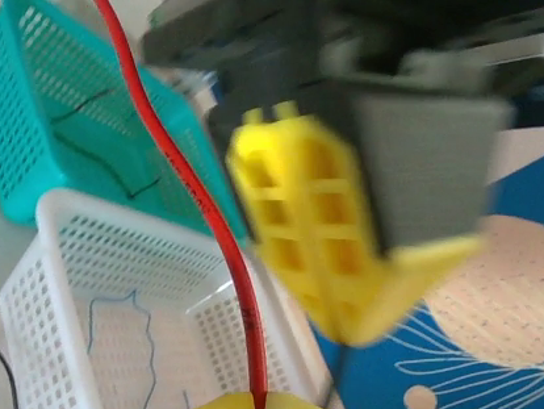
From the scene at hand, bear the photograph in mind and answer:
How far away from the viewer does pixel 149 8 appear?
2.419 ft

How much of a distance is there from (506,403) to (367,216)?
54.1cm

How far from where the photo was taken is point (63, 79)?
0.622 meters

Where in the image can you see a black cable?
(334,382)

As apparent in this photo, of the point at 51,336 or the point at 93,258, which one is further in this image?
the point at 93,258

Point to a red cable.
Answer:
(192,184)

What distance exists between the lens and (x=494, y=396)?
1.809 feet

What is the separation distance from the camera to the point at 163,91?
0.730 m

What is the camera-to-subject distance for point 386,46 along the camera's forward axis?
0.380 feet

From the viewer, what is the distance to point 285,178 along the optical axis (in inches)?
4.51

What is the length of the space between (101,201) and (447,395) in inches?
16.81

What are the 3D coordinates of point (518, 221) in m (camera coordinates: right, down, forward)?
(0.280, 0.020, 0.595)

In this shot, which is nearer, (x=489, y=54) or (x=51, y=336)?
(x=489, y=54)

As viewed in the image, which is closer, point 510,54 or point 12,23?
point 510,54

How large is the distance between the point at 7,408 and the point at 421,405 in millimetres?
432

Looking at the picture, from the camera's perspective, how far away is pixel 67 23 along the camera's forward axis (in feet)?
1.867

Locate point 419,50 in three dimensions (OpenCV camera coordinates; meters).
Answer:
(0.035, -0.036, 0.125)

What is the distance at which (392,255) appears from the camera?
0.105 meters
